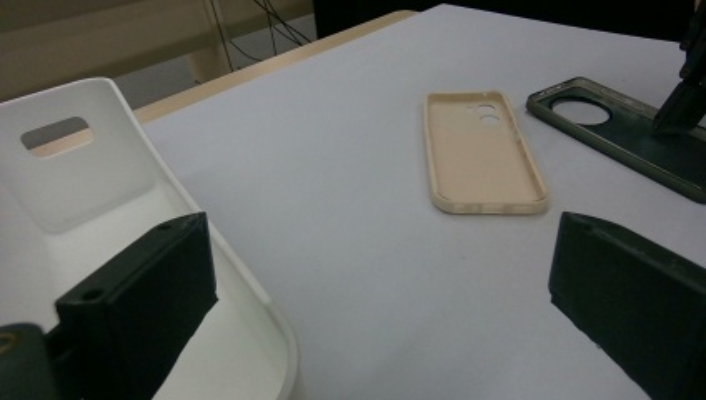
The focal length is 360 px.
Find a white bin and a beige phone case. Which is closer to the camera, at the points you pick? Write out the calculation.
White bin: at (82, 175), depth ≈ 26.2 cm
Beige phone case: at (483, 154), depth ≈ 31.5 cm
Compare the depths: 26.2 < 31.5
Closer: white bin
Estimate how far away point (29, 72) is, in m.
1.262
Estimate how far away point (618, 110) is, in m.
0.342
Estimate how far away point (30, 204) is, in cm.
25.2
